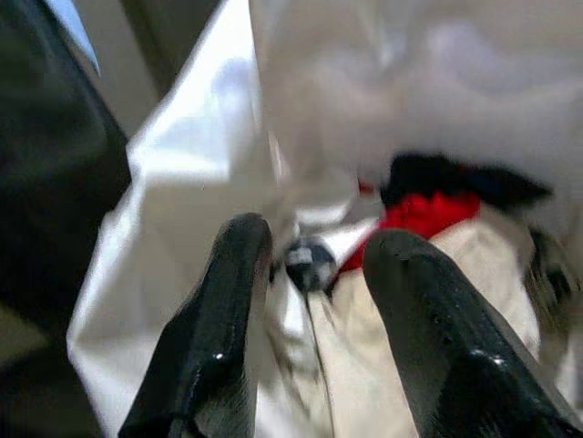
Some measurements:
Could you work out the distance between the red garment at column 428, row 211 and point column 86, row 79? A rough figure will do.
13 inches
Which is nearest the camera out of point column 383, row 191 and the red garment at column 428, row 211?
The red garment at column 428, row 211
Point column 238, row 251: more than 2 inches from the lens or not?
Yep
Check the photo: how much farther is point column 460, row 52 than point column 175, row 336? A rough figure will do.
8 inches
